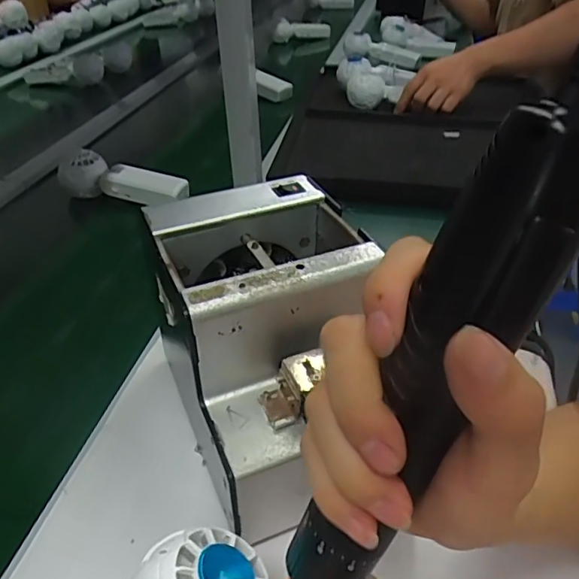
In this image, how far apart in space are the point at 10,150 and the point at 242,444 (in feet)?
5.518

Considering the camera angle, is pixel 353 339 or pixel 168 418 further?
pixel 168 418

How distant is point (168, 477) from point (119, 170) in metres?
0.492

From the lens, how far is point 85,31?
68.44 inches

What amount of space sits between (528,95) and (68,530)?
1032 mm

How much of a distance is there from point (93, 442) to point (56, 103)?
124.1cm

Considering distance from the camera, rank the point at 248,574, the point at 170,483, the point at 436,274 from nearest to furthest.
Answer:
1. the point at 436,274
2. the point at 248,574
3. the point at 170,483

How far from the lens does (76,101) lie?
1.345 m

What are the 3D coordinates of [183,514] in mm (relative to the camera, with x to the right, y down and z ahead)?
(-68, 144, 344)

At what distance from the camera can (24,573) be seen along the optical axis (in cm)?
30.7

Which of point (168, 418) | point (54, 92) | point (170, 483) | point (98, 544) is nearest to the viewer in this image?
point (98, 544)

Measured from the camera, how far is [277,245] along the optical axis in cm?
38.3

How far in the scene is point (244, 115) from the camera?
0.632 metres

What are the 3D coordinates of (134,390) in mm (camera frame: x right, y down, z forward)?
(-119, 78, 414)

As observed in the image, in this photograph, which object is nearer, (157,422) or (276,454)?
(276,454)

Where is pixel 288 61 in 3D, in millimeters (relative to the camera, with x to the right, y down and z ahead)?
(-4, -739, 1741)

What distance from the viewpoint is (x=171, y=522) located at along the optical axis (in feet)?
1.118

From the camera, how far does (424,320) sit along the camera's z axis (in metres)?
0.171

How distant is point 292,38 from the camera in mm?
1683

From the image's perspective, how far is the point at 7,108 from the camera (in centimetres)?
149.7

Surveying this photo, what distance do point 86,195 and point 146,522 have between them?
1.676 ft

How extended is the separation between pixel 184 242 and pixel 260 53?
161.5 centimetres

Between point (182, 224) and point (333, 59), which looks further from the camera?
point (333, 59)
